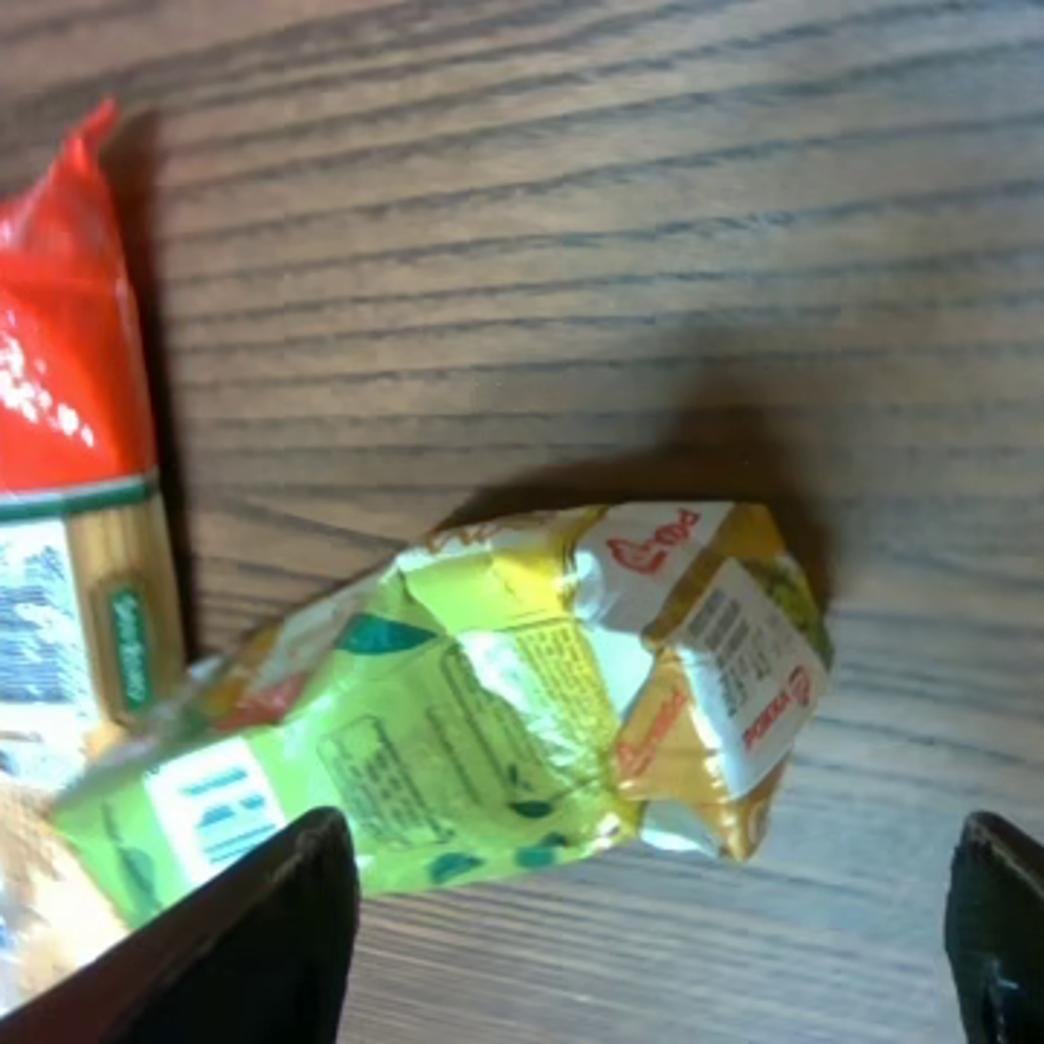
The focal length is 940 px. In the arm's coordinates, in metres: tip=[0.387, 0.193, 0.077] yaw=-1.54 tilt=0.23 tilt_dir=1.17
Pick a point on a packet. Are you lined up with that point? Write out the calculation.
Packet: pixel (535, 697)
Going straight down, the gripper lands at: (692, 722)
Offset right in the image ≈ -0.022 m
Offset up in the image ≈ 0.000 m
Image right, in the arm's axes = (cos(yaw), sin(yaw)) = (cos(-1.54), sin(-1.54)) = (0.031, -1.000)
Image up, in the arm's axes = (-sin(yaw), cos(yaw)) = (1.000, 0.031)
Move = offset right × image right + offset up × image up = -0.022 × (0.031, -1.000) + 0.000 × (1.000, 0.031) = (-0.001, 0.022) m
New position = tip + move = (0.387, 0.193) + (-0.001, 0.022) = (0.386, 0.215) m
Distance to move = √((-0.001)² + 0.022²) = 0.022 m
Lined up (within 0.02 m)? 0.022 ≥ 0.02, so no
